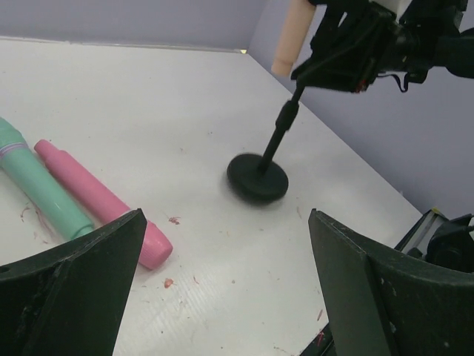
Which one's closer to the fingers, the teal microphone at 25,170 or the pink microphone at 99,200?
The pink microphone
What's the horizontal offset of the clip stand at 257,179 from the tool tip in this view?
3.7 centimetres right
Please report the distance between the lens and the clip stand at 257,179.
48.8 centimetres
